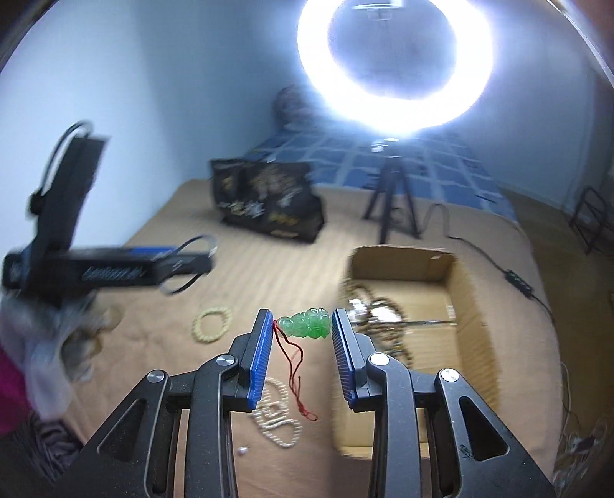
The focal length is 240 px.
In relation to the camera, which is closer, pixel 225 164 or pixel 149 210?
pixel 225 164

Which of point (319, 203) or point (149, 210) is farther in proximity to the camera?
point (149, 210)

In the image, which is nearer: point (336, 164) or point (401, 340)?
point (401, 340)

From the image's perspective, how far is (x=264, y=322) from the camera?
0.347 ft

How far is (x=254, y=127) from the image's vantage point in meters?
0.910

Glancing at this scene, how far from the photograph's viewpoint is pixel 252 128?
900 millimetres

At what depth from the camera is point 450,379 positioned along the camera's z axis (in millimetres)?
60

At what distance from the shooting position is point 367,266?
0.326 meters

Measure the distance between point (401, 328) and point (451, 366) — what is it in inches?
3.38

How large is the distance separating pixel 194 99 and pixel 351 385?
82.2cm

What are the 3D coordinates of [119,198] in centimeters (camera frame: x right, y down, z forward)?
(-46.3, -14.3, 45.9)

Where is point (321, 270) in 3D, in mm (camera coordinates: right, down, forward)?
(31, 25, 374)

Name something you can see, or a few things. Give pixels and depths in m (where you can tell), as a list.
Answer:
- green jade pendant [306,326]: 0.115 m
- yellow bead bracelet [213,324]

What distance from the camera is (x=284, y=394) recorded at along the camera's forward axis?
23.6cm

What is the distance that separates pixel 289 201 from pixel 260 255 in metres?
0.107

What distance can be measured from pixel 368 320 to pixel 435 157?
771mm

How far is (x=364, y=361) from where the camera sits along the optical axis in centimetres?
7.7

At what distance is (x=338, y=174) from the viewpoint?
25.52 inches
